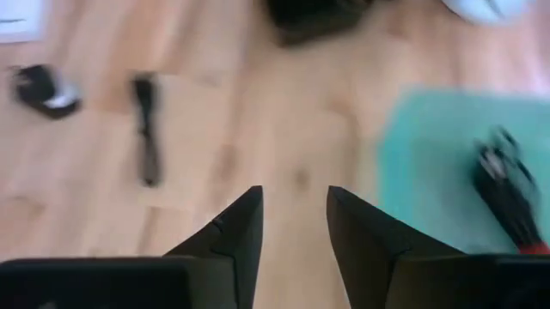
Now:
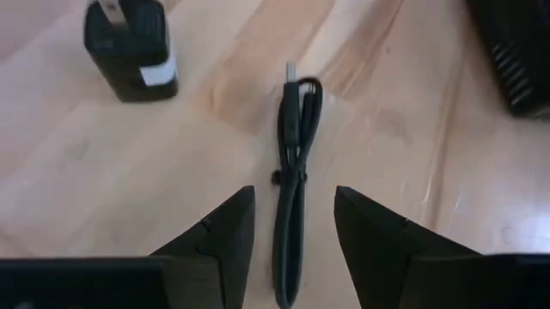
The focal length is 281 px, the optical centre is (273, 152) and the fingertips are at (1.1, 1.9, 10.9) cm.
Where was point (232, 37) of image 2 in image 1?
[105, 61]
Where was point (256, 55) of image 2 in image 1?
[121, 66]
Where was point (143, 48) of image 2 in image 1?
[41, 92]
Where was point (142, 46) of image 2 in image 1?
[40, 91]
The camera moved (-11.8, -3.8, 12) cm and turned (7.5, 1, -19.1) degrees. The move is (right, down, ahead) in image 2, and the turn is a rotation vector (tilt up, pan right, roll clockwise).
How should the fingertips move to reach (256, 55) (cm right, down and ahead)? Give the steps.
Match in image 1: (121, 66)
Lens distortion: small
Corrected for the turn = (121, 66) rotated by (-7.5, -1, 19.1) degrees = (151, 60)
Disparity in x = 151 − 256 = -105 px
Pixels from centre = 151 − 273 = -122 px
Depth = (focal length × move right − pixels from centre × move ahead) ÷ disparity = (281 × (-11.8) − (-122) × 12) ÷ (-105) = (-3315.8 − (-1464)) ÷ (-105) = -1851.8 ÷ (-105) = 17.6 cm
Right of the camera = (x − centre x) × depth ÷ focal length = (256 − 273) × 17.6 ÷ 281 = -1.1 cm
Down from the camera = (y − centre y) × depth ÷ focal length = (55 − 152) × 17.6 ÷ 281 = -6.1 cm
From the fingertips = (right, down, depth) − fingertips = (-1.1, -6.1, 17.6) − (1.1, 1.9, 10.9) = (-2.2, -8.0, 6.7) cm
Between the fingers? no
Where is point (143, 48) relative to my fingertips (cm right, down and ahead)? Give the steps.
Match in image 1: (41, 92)
Lens distortion: small
Corrected for the turn = (41, 92) rotated by (-7.5, -1, 19.1) degrees = (67, 57)
Disparity in x = 67 − 143 = -76 px
Pixels from centre = 67 − 273 = -206 px
Depth = (focal length × move right − pixels from centre × move ahead) ÷ disparity = (281 × (-11.8) − (-206) × 12) ÷ (-76) = (-3315.8 − (-2472)) ÷ (-76) = -843.8 ÷ (-76) = 11.1 cm
Right of the camera = (x − centre x) × depth ÷ focal length = (143 − 273) × 11.1 ÷ 281 = -5.1 cm
Down from the camera = (y − centre y) × depth ÷ focal length = (48 − 152) × 11.1 ÷ 281 = -4.1 cm
From the fingertips = (right, down, depth) − fingertips = (-5.1, -4.1, 11.1) − (1.1, 1.9, 10.9) = (-6.2, -6.0, 0.2) cm
Between the fingers? no
